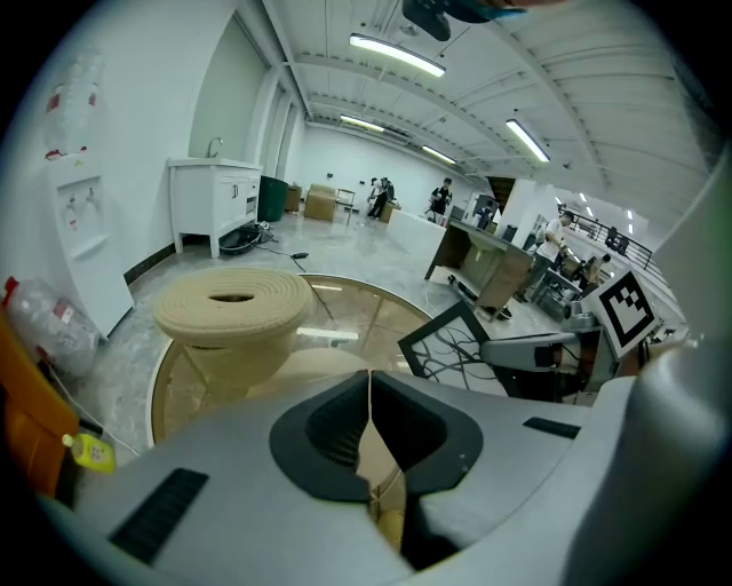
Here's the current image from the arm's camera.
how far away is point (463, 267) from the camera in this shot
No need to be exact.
7 feet

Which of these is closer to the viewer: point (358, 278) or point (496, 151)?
point (358, 278)

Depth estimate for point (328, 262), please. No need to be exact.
6 feet

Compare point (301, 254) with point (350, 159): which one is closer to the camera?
point (301, 254)

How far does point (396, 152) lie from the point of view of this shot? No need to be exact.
16 feet

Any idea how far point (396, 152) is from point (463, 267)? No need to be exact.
17 feet

